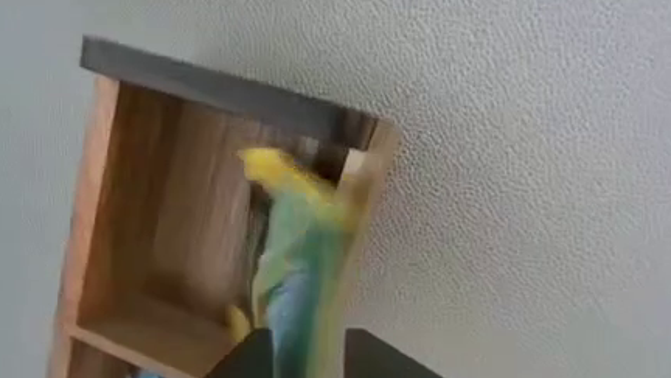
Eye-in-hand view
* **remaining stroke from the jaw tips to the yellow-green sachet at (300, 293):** 2.3 cm
